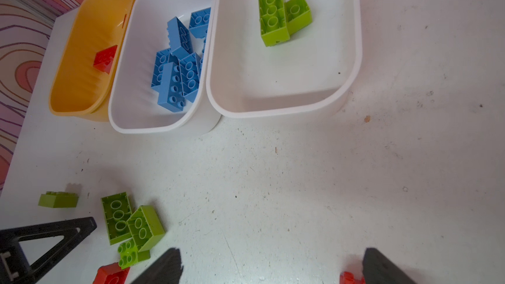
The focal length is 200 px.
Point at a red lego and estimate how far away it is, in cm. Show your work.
Position in the image: (104, 55)
Endpoints: (100, 70), (107, 48)
Span in pixels = √((107 - 100)² + (70 - 48)²) = 23 px
Actual span ≈ 4.5 cm
Depth = focal length × actual span / span in pixels = 200 × 4.5 / 23 = 39.1 cm
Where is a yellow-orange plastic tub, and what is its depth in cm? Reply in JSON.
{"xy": [80, 91], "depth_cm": 38.4}
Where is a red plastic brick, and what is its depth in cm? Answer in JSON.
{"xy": [112, 276], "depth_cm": 26.9}
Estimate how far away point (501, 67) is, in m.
0.188
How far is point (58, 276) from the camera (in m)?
0.337
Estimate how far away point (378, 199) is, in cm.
19.9
